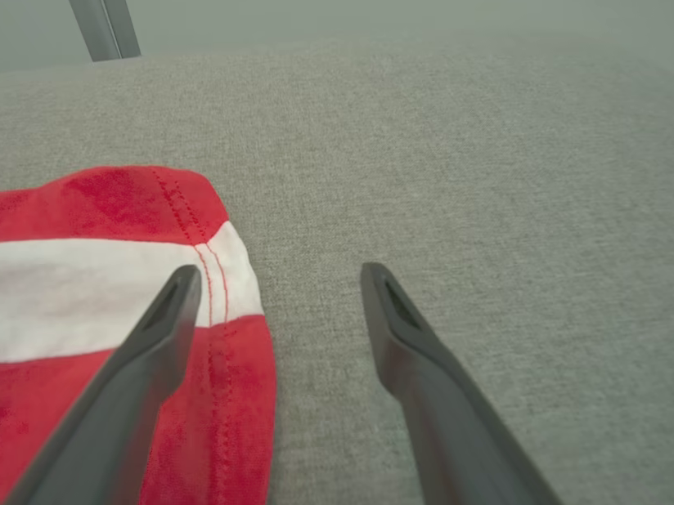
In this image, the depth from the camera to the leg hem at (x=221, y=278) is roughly thirteen centimetres.
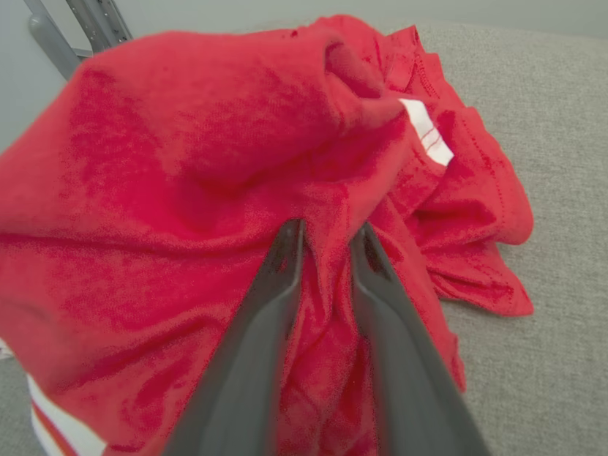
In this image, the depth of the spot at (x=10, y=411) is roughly sixteen centimetres.
